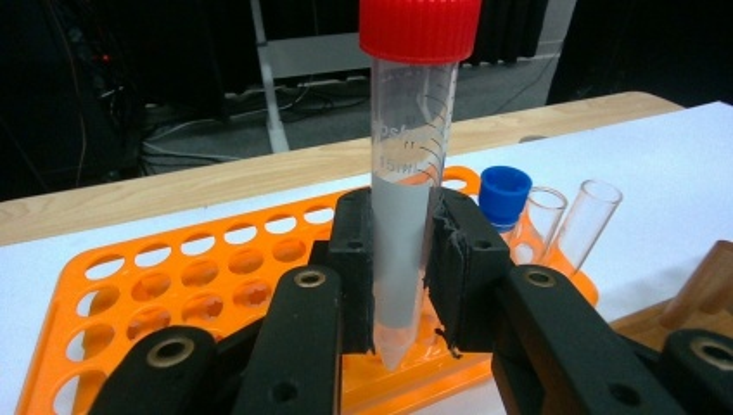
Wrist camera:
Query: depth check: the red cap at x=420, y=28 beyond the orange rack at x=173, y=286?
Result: no
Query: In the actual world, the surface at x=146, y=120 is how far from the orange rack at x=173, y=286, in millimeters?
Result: Best guess: 1921 mm.
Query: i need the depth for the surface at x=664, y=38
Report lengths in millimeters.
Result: It's 1005 mm away.
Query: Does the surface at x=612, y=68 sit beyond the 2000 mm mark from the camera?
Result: no
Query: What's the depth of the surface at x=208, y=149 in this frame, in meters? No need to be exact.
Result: About 1.61 m.
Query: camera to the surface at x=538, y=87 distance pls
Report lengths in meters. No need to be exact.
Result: About 2.08 m from the camera.
